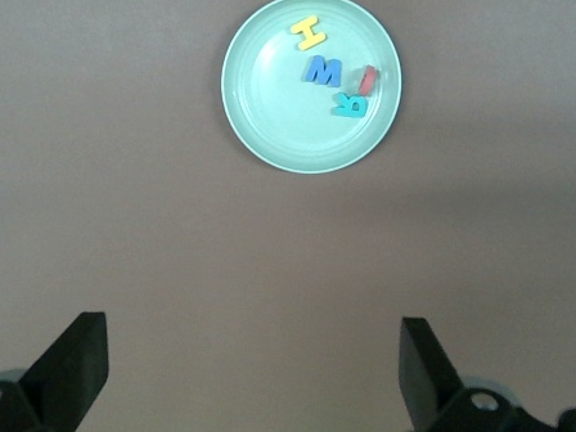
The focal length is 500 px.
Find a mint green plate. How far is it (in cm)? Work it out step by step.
Pixel: (283, 116)
Opposite edges: (221, 82), (400, 82)
Size in pixels = 400 - 221 = 179 px
True size: about 19.9 cm
Distance = focal length * true size / size in pixels = 500 * 19.9 / 179 = 55.6 cm
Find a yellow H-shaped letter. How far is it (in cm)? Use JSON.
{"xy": [305, 26], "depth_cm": 56.1}
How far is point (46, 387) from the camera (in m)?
0.116
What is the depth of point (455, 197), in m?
0.602
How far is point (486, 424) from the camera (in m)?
0.098
